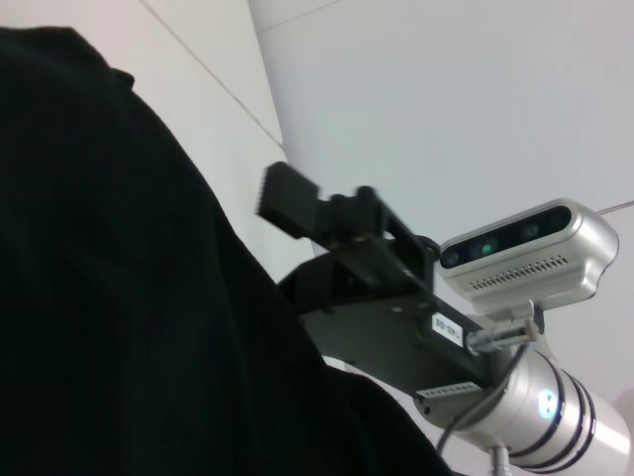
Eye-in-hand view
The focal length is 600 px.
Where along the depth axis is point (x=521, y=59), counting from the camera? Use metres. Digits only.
0.663
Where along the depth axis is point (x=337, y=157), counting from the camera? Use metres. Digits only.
0.712
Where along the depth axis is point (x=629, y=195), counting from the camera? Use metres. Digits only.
0.622
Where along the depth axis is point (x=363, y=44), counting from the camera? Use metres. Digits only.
0.715
